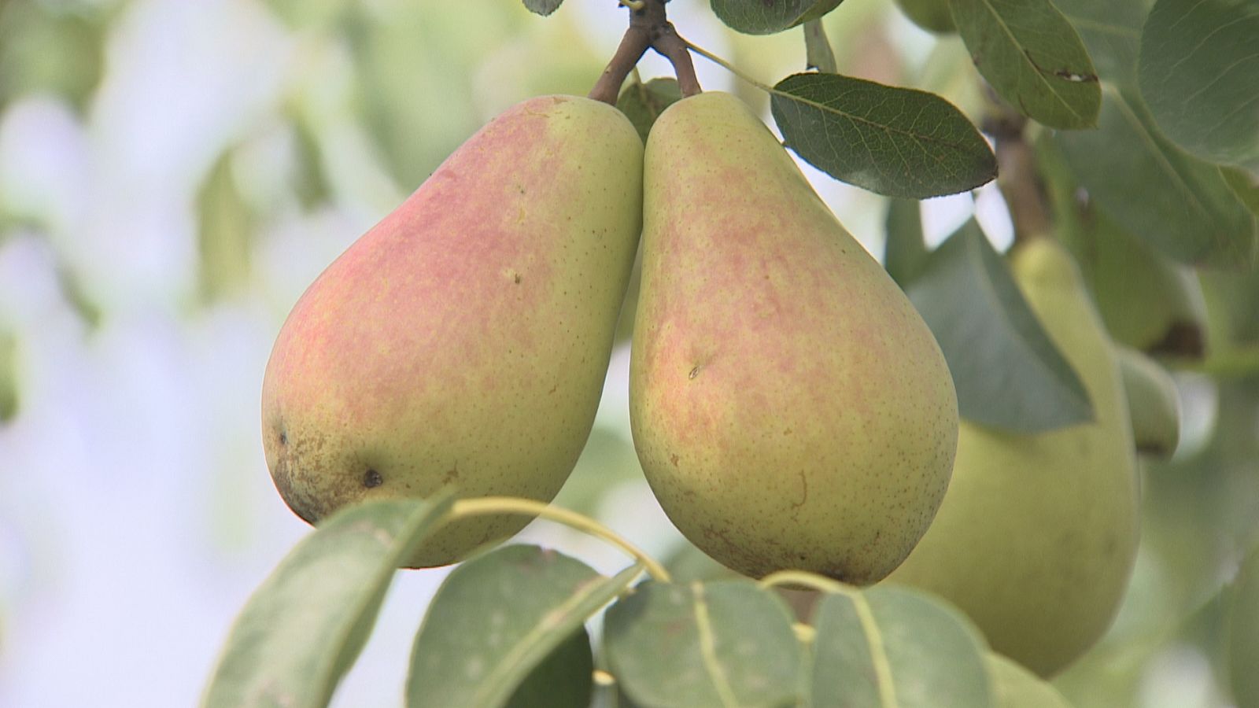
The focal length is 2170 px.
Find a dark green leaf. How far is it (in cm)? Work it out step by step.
Position in the image: (881, 136)
Edge pixels: (771, 101), (995, 169)
Size in the image = sqrt((995 - 771)**2 + (169 - 101)**2) = 234 px
Real size ~ 5.2 cm
Depth = focal length * real size / size in the image = 2170 * 5.2 / 234 = 48.2 cm
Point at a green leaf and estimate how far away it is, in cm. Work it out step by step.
Position in the image: (503, 624)
Edge pixels: (407, 689), (636, 563)
Size in the image = sqrt((636 - 407)**2 + (689 - 563)**2) = 261 px
Real size ~ 4.5 cm
Depth = focal length * real size / size in the image = 2170 * 4.5 / 261 = 37.4 cm
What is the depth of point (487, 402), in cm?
41.7
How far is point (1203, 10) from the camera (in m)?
0.467
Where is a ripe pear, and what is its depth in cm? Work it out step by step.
Position in the image: (777, 362)
Edge pixels: (683, 101), (856, 581)
Size in the image = sqrt((856 - 683)**2 + (581 - 101)**2) = 510 px
Real size ~ 10.0 cm
Depth = focal length * real size / size in the image = 2170 * 10.0 / 510 = 42.5 cm
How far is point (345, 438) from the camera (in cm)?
41.7
